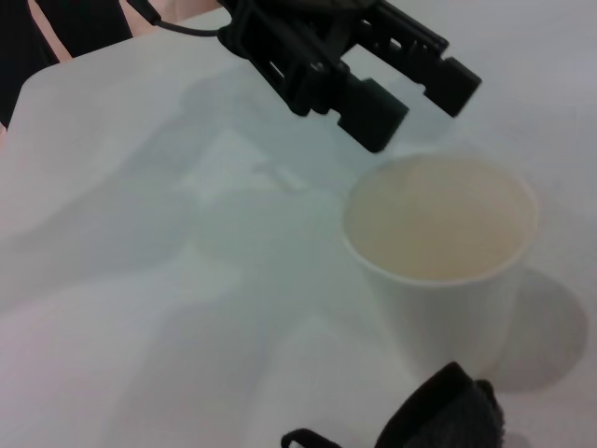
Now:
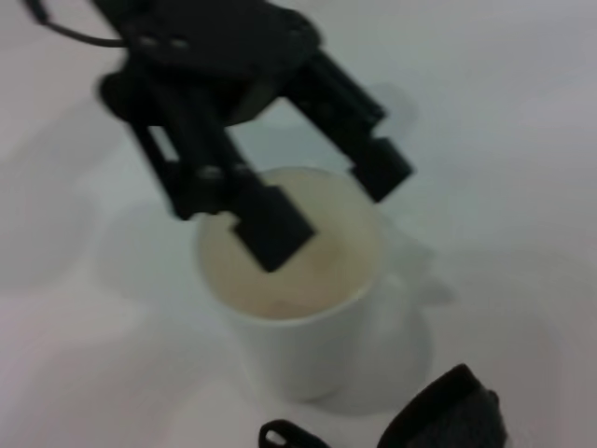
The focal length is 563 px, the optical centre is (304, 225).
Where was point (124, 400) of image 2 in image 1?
[250, 331]
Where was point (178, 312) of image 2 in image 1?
[288, 261]
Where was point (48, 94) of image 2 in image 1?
[159, 107]
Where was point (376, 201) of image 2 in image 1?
[453, 116]
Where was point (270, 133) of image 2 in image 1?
hidden
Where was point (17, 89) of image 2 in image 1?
[133, 106]
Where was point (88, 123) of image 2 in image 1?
[195, 125]
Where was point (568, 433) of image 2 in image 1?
out of view
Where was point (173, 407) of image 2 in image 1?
[292, 334]
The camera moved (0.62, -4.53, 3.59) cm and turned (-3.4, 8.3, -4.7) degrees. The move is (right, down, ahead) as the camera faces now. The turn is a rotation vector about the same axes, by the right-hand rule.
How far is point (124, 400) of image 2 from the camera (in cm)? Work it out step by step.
Same point in image 1: (250, 331)
Lens distortion: small
Corrected for the turn = (250, 331) rotated by (3.4, -8.3, 4.7) degrees = (160, 291)
Disparity in y = 291 - 400 = -109 px
Pixels from centre = 291 - 225 = 66 px
Depth = (focal length * move down - pixels from centre * move ahead) / disparity = (563 * (-4.53) - 66 * 3.59) / (-109) = (-2550.39 - 236.94) / (-109) = -2787.33 / (-109) = 25.6 cm
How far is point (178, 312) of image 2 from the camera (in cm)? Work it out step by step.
Same point in image 1: (288, 261)
Lens distortion: small
Corrected for the turn = (288, 261) rotated by (3.4, -8.3, 4.7) degrees = (204, 223)
Disparity in y = 223 - 312 = -89 px
Pixels from centre = 223 - 225 = -2 px
Depth = (focal length * move down - pixels from centre * move ahead) / disparity = (563 * (-4.53) - (-2) * 3.59) / (-89) = (-2550.39 - (-7.18)) / (-89) = -2543.21 / (-89) = 28.6 cm
